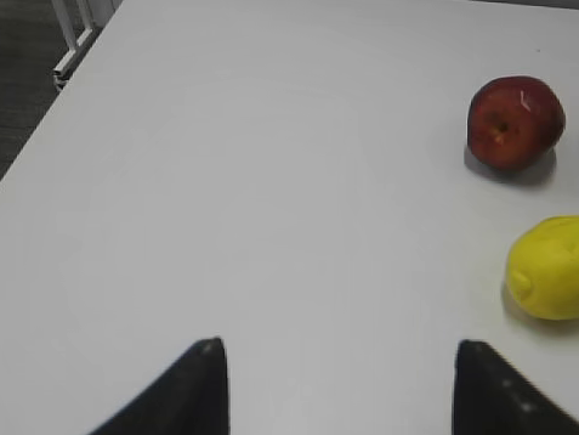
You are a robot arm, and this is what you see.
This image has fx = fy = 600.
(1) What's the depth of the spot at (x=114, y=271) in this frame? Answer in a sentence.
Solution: From the viewpoint of this photo, the spot at (x=114, y=271) is 406 mm away.
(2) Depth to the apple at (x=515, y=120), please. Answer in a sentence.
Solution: The camera depth at the apple at (x=515, y=120) is 408 mm.
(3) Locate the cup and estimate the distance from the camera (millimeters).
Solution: No cup in view, so I can't say.
